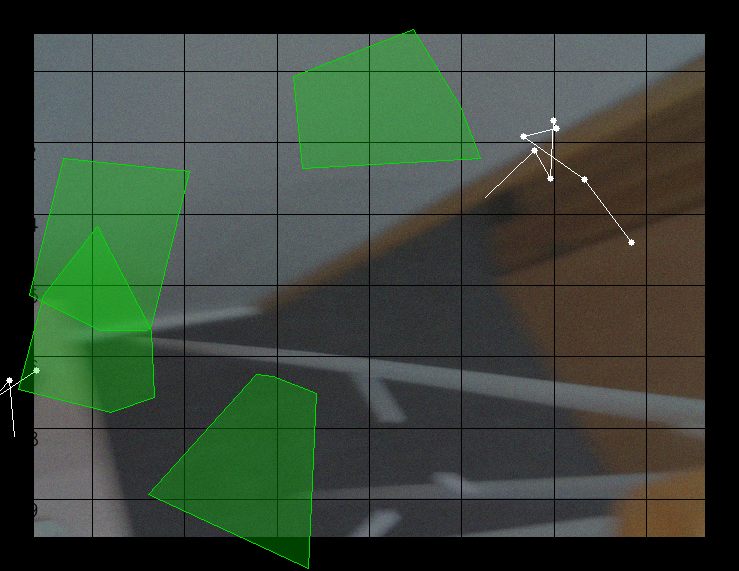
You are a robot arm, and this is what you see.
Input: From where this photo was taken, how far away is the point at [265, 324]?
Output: The depth at the point at [265, 324] is 5.4 feet.
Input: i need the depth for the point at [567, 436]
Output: Relative to the camera, the point at [567, 436] sits at a depth of 7.4 feet.
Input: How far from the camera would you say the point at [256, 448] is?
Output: The point at [256, 448] lies at roughly 5.3 feet from the camera.
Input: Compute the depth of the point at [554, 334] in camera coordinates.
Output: Measured from the camera, the point at [554, 334] is 6.6 feet away.
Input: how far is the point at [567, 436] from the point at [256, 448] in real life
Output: The straight-line distance between the point at [256, 448] and the point at [567, 436] is 3.9 feet.
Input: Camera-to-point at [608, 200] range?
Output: The camera sees the point at [608, 200] at a depth of 6.0 feet.
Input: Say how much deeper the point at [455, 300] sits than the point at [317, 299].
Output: Relative to the point at [317, 299], the point at [455, 300] is further back by 1.0 feet.
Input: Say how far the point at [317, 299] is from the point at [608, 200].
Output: distance from the point at [317, 299] to the point at [608, 200] is roughly 2.8 feet
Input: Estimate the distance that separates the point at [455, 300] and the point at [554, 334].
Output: The segment joining the point at [455, 300] and the point at [554, 334] has a length of 1.1 feet.
